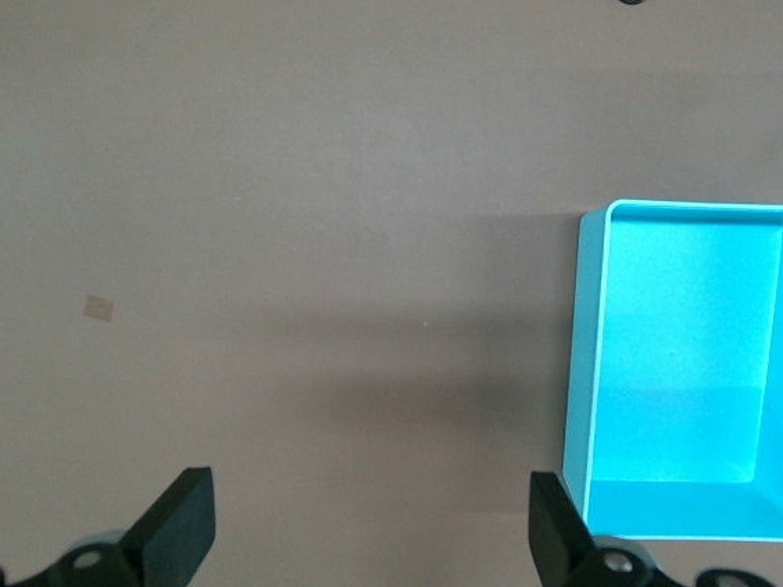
The bin at column 585, row 369, left or right of the fingertips, and how much? Answer: 18.3 cm right
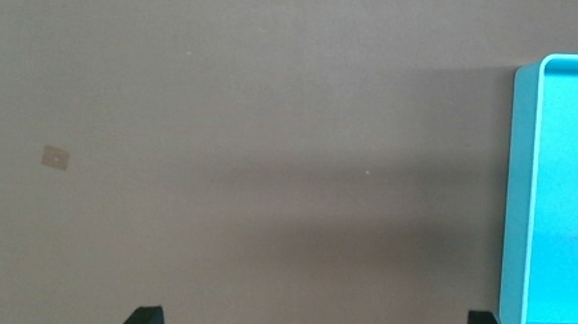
The empty bin at column 517, row 214, left or right of the fingertips, and how much? Answer: 18.3 cm right
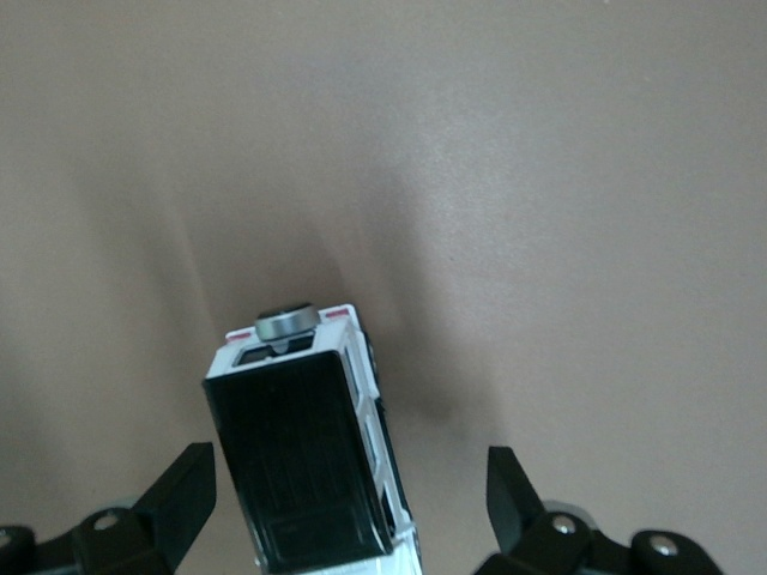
The jeep at column 312, row 461, left or right of the fingertips, and how much? Answer: 1.1 cm left
